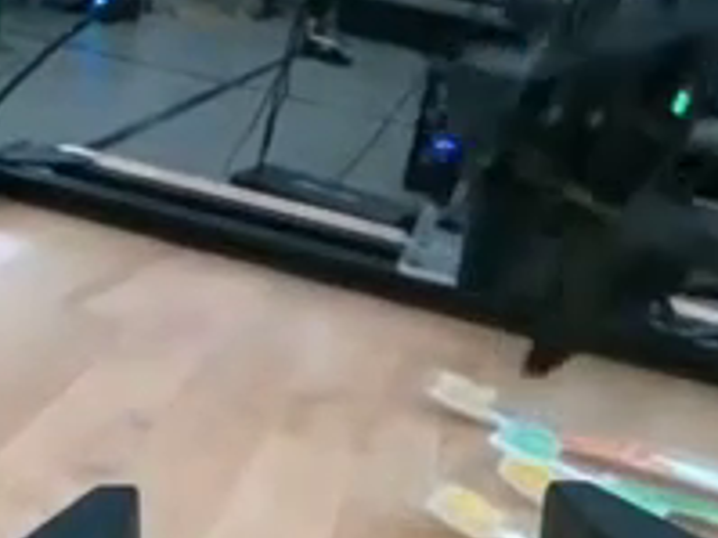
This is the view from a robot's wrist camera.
Who's farther from the camera here, the surface at x=261, y=532 or the surface at x=239, y=276?
=> the surface at x=239, y=276
The surface at x=138, y=290 is how far from the camera (mm)?
=> 677 millimeters
Please estimate how far the surface at x=138, y=290 lies from the surface at x=239, y=276. I need it in mm.
=> 87 millimeters
What distance separates the surface at x=156, y=290 from the camera (mm)?
=> 683 millimeters
